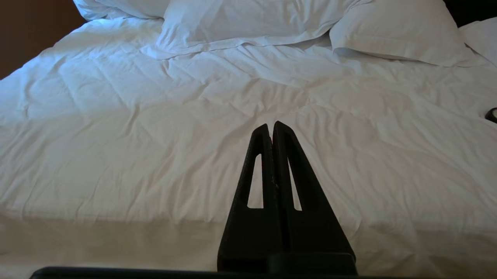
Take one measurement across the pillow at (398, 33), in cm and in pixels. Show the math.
True size ≈ 40.5 cm
Edges: (329, 33), (459, 33)
Size in pixels = 459 - 329 = 130 px
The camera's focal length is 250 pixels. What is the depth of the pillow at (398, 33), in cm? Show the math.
Depth = focal length * true size / size in pixels = 250 * 40.5 / 130 = 77.9 cm
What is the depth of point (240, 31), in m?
0.890
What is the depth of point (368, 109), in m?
0.628
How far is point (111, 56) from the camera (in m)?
0.874
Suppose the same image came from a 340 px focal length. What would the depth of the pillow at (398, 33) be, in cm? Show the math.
Depth = focal length * true size / size in pixels = 340 * 40.5 / 130 = 105.9 cm
